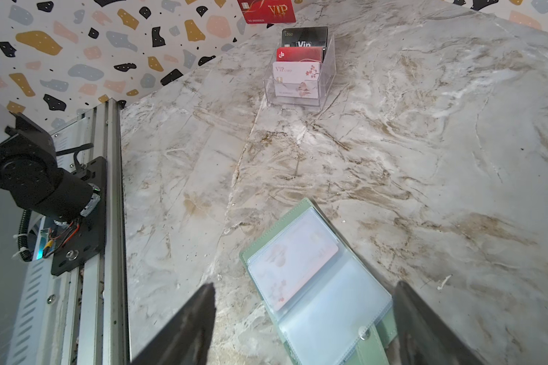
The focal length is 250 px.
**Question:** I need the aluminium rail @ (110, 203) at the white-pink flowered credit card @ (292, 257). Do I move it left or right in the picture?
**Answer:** right

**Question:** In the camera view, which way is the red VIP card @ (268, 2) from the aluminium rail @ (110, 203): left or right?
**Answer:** right

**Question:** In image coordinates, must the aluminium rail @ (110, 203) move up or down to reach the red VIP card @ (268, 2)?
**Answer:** up

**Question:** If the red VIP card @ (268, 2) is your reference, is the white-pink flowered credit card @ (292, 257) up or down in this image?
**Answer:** down

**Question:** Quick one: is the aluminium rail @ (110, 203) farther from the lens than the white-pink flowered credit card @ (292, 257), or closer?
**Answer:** farther

